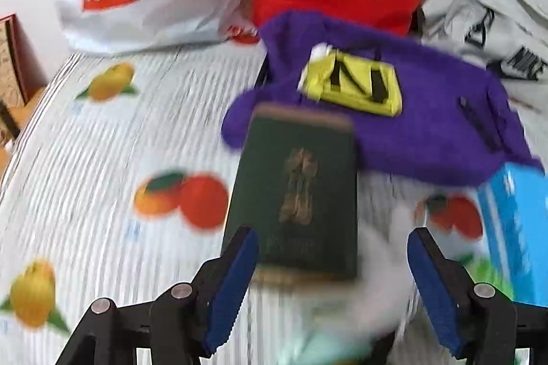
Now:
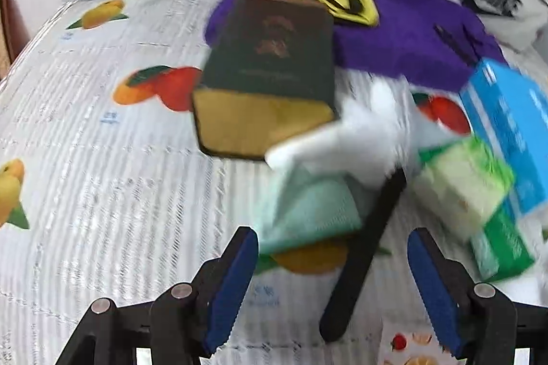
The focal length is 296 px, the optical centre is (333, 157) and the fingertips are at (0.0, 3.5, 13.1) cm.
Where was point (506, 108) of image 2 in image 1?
[519, 225]
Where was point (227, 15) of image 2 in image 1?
[246, 130]
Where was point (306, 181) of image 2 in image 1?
[326, 321]
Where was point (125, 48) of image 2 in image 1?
[139, 137]
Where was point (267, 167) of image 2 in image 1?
[291, 304]
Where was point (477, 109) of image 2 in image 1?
[492, 214]
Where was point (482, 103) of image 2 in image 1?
[498, 210]
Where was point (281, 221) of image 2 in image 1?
[305, 355]
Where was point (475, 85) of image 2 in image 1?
[493, 187]
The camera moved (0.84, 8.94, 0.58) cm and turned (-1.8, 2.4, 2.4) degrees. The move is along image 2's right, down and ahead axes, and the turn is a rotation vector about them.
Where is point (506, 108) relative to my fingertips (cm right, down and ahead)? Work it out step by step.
Same point in image 1: (519, 225)
Lens distortion: too large to triangulate
Estimated depth ≈ 22.3 cm
Right of the camera ≈ 15.0 cm
Down from the camera ≈ -4.3 cm
From the fingertips = (right, down, depth) − fingertips = (15.0, -4.3, 22.3) − (0.0, 3.5, 13.1) = (15.0, -7.8, 9.2) cm
If I closed now, would that point be between the fingertips? no
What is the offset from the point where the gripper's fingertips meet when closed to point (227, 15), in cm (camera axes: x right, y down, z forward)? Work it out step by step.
Same point in image 1: (246, 130)
Lens distortion: too large to triangulate
Estimated depth ≈ 18.0 cm
Right of the camera ≈ -7.4 cm
Down from the camera ≈ -9.9 cm
From the fingertips = (right, down, depth) − fingertips = (-7.4, -9.9, 18.0) − (0.0, 3.5, 13.1) = (-7.4, -13.4, 4.9) cm
If I closed now, would that point be between the fingertips? no
